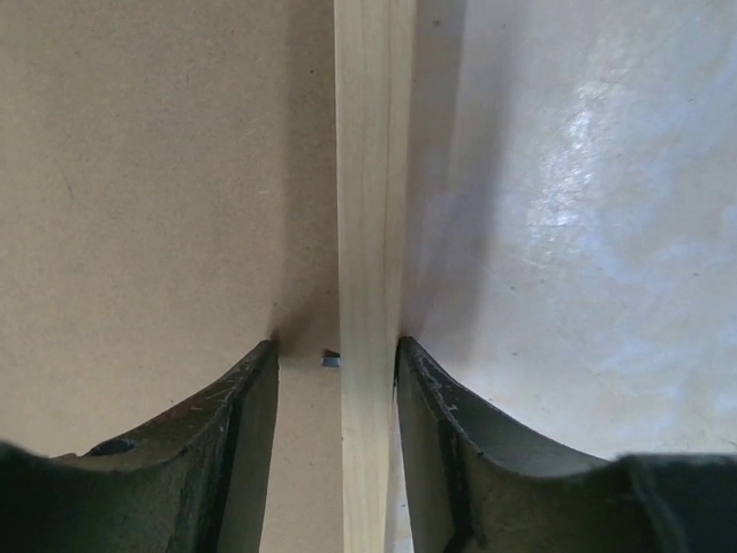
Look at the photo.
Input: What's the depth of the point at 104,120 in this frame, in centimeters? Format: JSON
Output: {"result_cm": 12.5}
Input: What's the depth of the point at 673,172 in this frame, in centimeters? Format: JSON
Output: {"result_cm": 11.2}
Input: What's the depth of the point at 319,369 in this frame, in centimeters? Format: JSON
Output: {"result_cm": 15.7}
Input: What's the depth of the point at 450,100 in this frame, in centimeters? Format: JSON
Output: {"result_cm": 11.1}
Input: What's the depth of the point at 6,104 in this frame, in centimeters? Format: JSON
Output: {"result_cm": 12.7}
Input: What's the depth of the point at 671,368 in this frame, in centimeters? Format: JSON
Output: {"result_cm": 13.9}
